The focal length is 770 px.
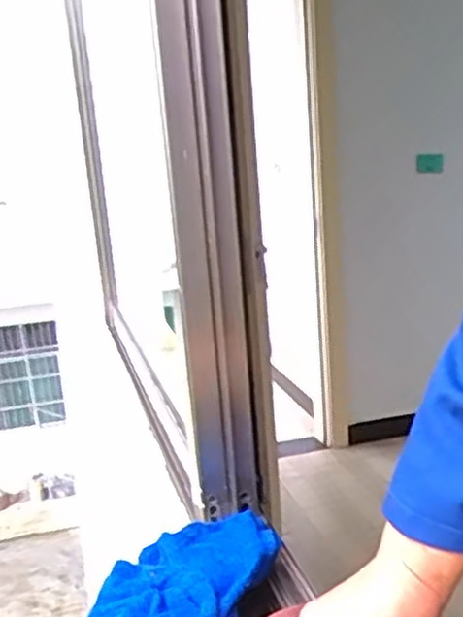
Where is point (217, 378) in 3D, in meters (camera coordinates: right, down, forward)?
(-0.012, 0.065, 0.710)

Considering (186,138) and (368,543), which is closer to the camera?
(186,138)

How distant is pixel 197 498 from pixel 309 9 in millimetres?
2289

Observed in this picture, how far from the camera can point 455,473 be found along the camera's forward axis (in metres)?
0.39

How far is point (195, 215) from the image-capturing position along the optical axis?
67.4 centimetres

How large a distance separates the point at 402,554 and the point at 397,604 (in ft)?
0.09

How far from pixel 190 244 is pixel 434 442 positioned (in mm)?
331

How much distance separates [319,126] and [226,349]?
230.9 centimetres

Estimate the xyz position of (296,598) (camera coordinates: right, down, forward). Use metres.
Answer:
(0.053, 0.237, 0.609)

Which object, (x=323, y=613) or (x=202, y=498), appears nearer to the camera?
(x=323, y=613)

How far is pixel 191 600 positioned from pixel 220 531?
115mm

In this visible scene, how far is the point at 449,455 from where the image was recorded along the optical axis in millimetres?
397

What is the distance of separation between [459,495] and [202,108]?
38.6 cm

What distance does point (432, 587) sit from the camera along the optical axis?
1.328ft

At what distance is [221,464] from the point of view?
2.381 ft

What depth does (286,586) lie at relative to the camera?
61.8 centimetres

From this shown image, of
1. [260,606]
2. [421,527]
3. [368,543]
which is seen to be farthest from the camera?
[368,543]

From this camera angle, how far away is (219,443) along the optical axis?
0.72m

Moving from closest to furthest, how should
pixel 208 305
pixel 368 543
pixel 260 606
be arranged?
pixel 260 606, pixel 208 305, pixel 368 543

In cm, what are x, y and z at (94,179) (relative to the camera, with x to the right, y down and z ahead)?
(-24.1, -22.5, 141.1)

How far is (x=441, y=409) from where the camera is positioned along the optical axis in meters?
0.41

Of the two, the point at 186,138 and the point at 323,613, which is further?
the point at 186,138

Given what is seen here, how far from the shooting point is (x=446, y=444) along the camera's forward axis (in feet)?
1.31
